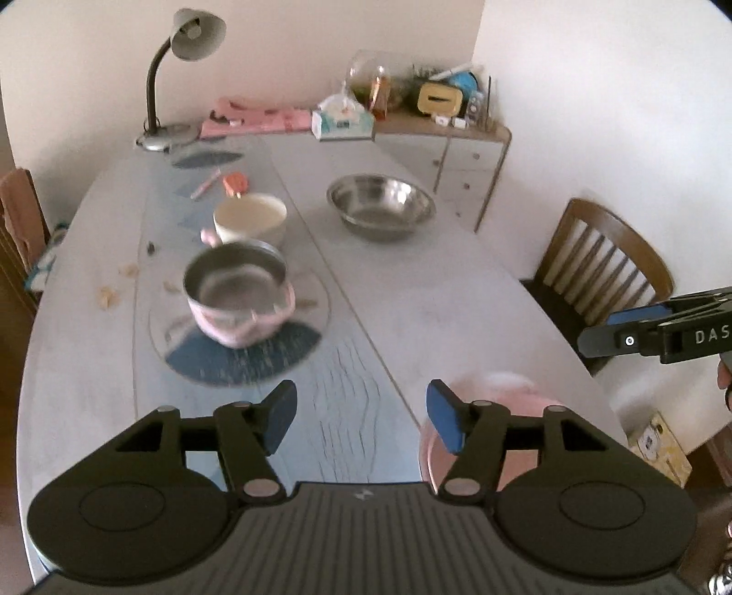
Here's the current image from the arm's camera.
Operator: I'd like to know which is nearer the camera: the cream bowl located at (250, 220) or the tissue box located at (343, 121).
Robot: the cream bowl
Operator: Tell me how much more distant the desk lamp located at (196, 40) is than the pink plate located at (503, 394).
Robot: 21.0 centimetres
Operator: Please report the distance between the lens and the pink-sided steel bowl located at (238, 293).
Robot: 41.1 centimetres
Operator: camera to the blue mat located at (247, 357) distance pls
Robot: 38.1 centimetres
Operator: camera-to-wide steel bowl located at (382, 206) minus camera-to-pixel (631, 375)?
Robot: -24.7 centimetres
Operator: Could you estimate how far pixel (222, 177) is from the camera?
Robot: 67.6 centimetres
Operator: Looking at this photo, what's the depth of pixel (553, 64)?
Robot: 85.4 centimetres
